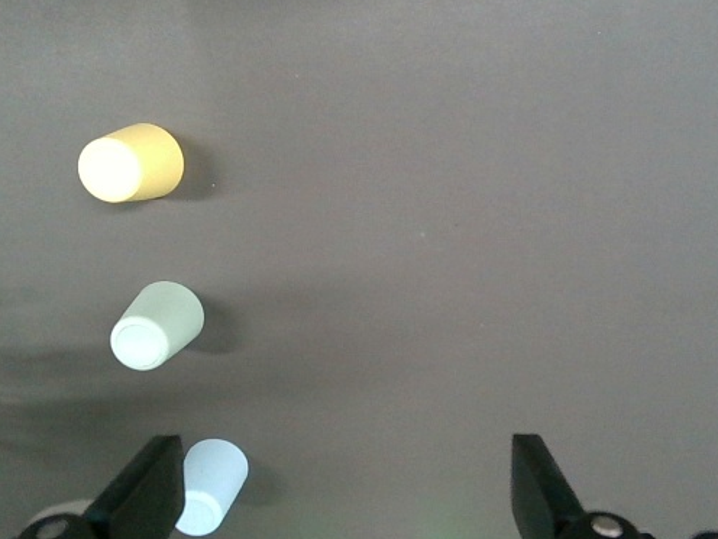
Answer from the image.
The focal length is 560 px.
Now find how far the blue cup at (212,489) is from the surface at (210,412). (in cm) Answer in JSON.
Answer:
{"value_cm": 8.9}
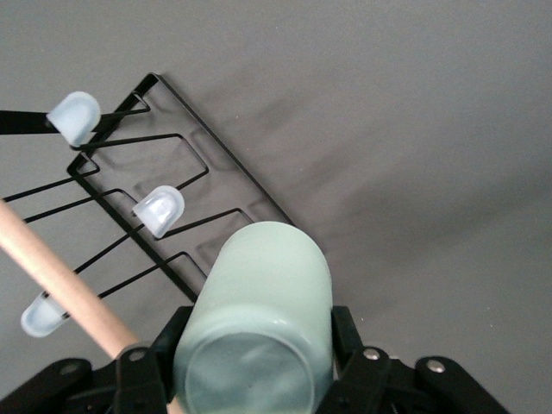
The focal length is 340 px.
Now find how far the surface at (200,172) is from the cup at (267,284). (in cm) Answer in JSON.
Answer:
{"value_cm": 21.4}
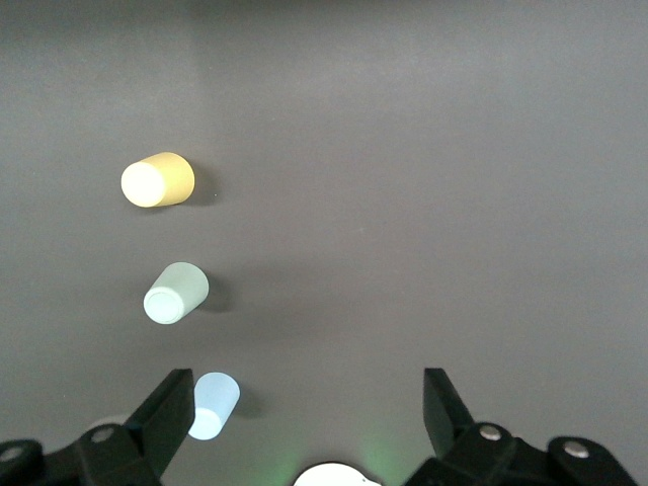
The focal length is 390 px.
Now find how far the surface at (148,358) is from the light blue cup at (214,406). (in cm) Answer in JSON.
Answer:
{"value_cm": 15.1}
